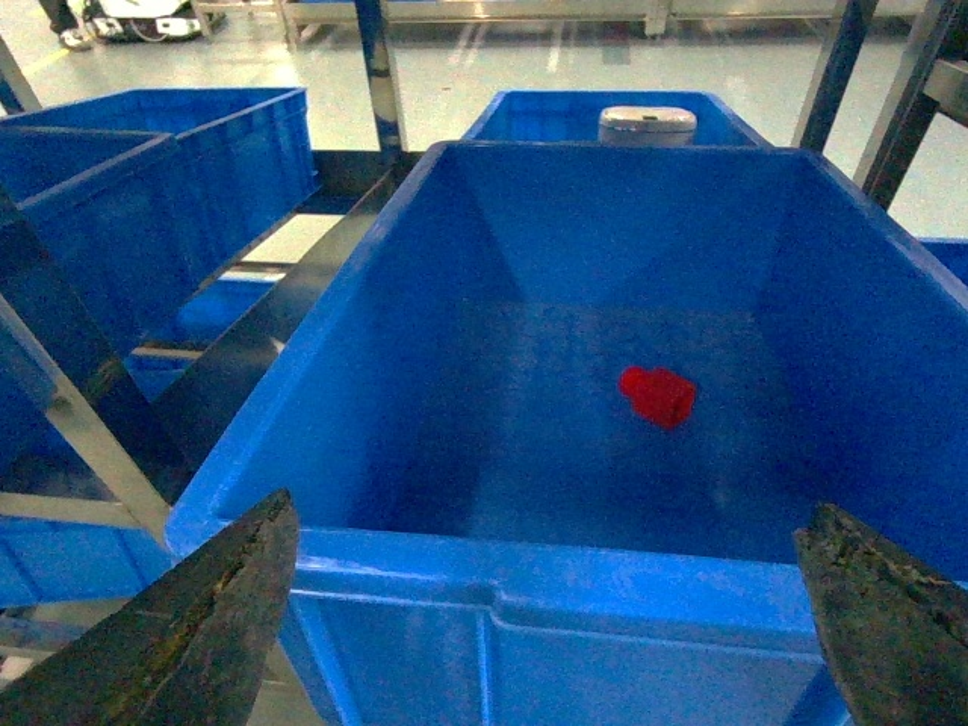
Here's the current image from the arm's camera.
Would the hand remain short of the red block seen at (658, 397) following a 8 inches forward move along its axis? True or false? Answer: true
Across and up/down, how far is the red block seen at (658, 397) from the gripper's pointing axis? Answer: 11.9 centimeters right / 18.9 centimeters down
